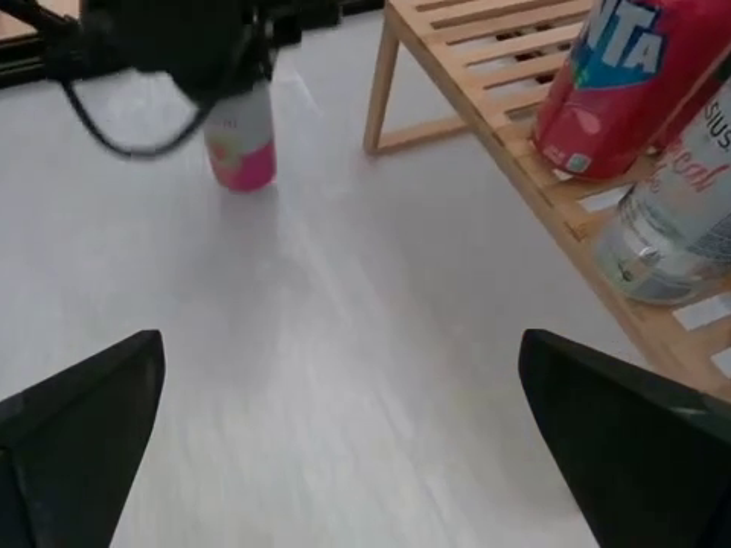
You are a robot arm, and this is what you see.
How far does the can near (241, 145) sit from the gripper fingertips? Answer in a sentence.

The straight-line distance between the gripper tips and the can near (241, 145) is 14.6 inches.

